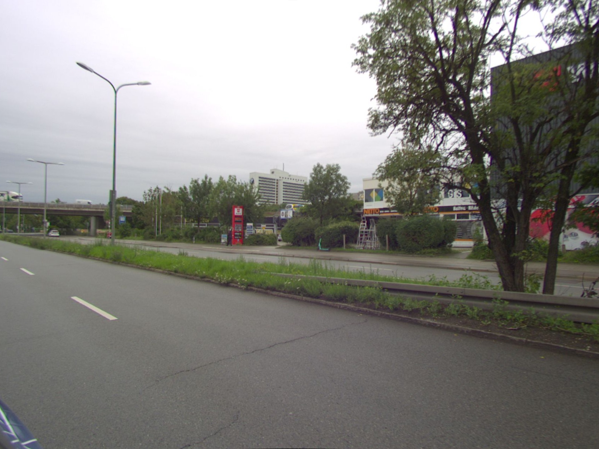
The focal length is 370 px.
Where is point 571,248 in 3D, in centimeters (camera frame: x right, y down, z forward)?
(1591, 134, 2208)

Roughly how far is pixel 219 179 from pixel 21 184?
107 ft

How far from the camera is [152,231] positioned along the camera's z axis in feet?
198

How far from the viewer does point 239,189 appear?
44.4 metres

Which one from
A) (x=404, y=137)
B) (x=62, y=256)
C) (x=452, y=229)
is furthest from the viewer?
(x=452, y=229)

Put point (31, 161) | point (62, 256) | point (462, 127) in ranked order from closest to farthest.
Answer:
point (462, 127) < point (62, 256) < point (31, 161)

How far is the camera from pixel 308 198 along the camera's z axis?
32.1 meters

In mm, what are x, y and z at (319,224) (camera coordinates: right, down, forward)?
(1921, 5, 35365)

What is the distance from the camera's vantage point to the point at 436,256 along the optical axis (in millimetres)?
23828

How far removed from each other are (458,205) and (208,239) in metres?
28.4

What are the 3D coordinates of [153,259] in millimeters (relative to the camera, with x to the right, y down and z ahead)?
(-5830, 1342, 14851)

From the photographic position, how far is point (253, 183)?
1749 inches

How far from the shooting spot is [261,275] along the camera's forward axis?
8.86m

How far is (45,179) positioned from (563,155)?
147 ft

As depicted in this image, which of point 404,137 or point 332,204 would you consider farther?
point 332,204

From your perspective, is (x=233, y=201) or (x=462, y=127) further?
(x=233, y=201)

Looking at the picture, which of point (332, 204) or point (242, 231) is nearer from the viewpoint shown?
point (332, 204)

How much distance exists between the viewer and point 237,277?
9.52 meters

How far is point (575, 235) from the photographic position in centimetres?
2194

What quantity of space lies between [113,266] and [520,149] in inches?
577

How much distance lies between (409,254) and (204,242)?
30554 mm

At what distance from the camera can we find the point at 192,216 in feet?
161

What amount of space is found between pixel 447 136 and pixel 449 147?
2.42ft
